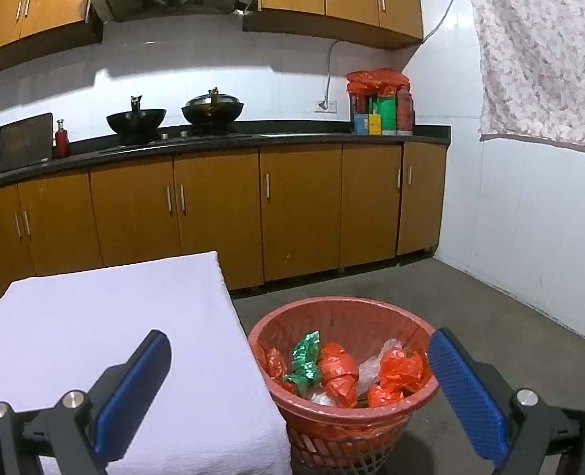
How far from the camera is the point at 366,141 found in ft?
4.884

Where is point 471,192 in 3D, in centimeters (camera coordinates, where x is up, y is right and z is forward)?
(26.5, 101.4, 155.5)

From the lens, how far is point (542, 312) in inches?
45.55

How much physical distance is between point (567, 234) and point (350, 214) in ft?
3.655

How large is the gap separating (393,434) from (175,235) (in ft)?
3.967

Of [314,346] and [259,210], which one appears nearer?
[314,346]

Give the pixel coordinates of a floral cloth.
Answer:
(583, 37)

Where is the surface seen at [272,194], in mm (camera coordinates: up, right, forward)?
(196, -93, 1408)

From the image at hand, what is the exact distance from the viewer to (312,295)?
151.5 centimetres

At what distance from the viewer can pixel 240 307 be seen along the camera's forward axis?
142.4cm

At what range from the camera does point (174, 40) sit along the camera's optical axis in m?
1.499

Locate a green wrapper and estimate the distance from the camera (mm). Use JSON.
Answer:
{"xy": [305, 360], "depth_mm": 427}

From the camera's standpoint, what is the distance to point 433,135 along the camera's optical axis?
1.757m

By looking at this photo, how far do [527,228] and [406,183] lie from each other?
71.6cm

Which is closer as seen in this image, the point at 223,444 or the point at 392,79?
the point at 223,444

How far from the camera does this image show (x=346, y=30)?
1640 millimetres

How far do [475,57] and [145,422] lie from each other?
78.19 inches

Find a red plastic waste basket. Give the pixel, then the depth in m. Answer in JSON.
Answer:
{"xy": [420, 322], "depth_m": 0.450}

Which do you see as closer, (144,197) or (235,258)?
(144,197)

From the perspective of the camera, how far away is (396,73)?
186.0 cm
